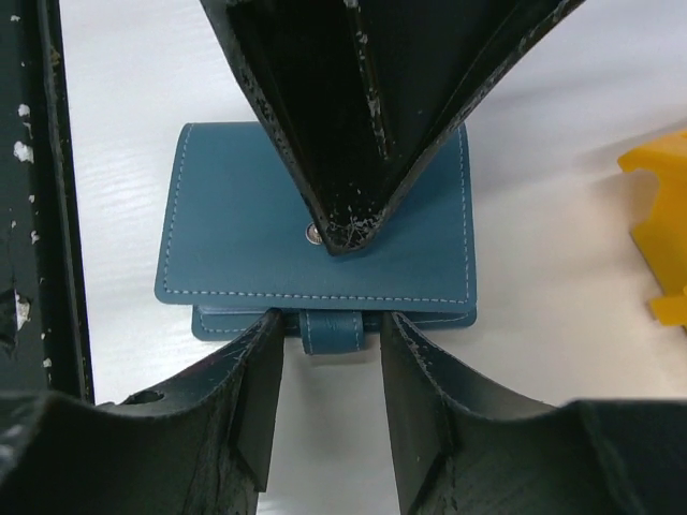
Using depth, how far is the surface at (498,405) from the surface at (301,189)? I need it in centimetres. 6.8 centimetres
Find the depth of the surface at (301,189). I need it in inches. Depth: 4.2 inches.
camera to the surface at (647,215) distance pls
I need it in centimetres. Its depth is about 16.6 centimetres.
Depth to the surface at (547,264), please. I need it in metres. Around 0.161 metres.
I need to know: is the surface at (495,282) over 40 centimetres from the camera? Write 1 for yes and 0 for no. 0
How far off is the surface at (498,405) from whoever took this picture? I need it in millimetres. 71 millimetres, roughly.
